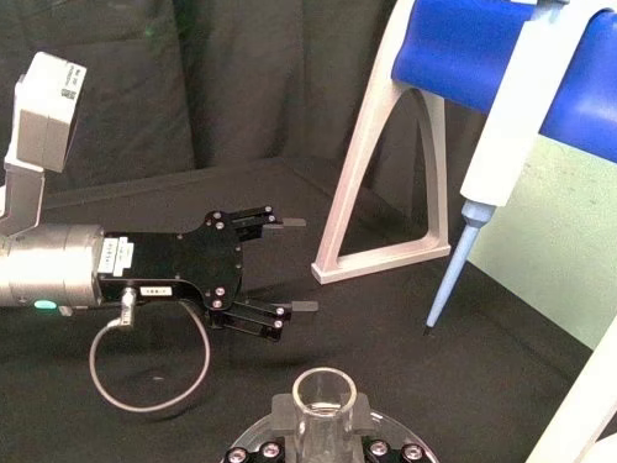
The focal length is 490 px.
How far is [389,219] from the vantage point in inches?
25.10

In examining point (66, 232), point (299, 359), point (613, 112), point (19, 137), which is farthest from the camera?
point (299, 359)

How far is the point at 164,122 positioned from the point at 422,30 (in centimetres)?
42.3

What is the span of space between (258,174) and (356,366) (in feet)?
1.348

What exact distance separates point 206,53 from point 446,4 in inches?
15.98

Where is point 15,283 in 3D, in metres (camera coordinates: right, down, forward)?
(-0.187, 0.033, 0.298)

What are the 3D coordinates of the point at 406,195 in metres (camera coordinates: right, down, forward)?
(0.177, -0.064, 0.899)

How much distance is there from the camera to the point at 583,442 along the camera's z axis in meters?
0.269

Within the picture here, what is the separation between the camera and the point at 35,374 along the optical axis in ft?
1.256

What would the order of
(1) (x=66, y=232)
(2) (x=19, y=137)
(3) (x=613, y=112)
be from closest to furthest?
1. (2) (x=19, y=137)
2. (3) (x=613, y=112)
3. (1) (x=66, y=232)

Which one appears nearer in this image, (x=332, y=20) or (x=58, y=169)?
(x=58, y=169)

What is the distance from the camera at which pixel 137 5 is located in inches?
24.24

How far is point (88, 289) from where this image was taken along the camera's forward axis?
311 mm

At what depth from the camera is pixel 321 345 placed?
0.432 meters

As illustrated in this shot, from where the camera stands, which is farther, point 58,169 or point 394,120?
point 394,120

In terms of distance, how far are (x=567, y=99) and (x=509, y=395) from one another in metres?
0.232

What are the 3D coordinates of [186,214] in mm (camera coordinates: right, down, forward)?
(-161, -22, 638)

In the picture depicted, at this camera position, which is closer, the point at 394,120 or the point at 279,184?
the point at 279,184

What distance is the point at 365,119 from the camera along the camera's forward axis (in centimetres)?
45.1

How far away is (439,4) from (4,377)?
459 mm

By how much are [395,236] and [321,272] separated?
0.133 meters

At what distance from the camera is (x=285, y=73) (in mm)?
746

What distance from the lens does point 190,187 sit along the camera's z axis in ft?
2.324
